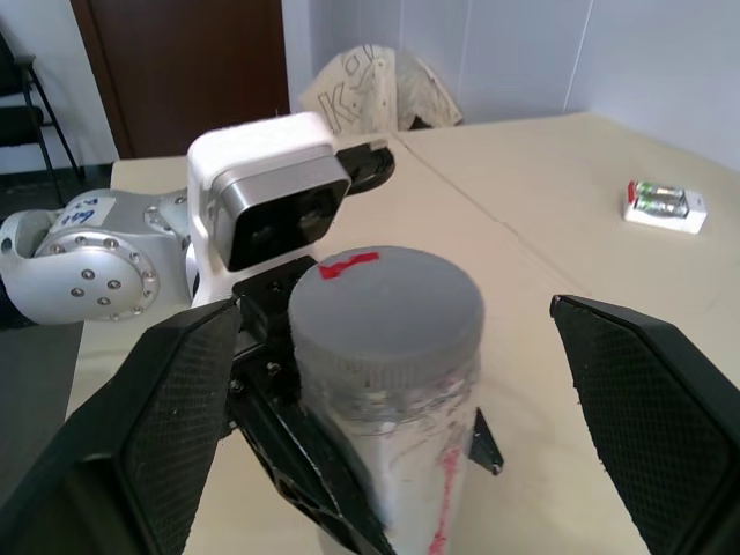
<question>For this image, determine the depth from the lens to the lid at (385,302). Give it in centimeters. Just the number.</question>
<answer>11.1</answer>
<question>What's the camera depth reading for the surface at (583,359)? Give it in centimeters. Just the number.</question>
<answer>9.0</answer>
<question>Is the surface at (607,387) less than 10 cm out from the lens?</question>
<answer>Yes</answer>
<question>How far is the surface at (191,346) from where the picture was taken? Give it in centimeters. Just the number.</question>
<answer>7.5</answer>
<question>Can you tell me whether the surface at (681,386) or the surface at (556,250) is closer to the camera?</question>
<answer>surface at (681,386)</answer>
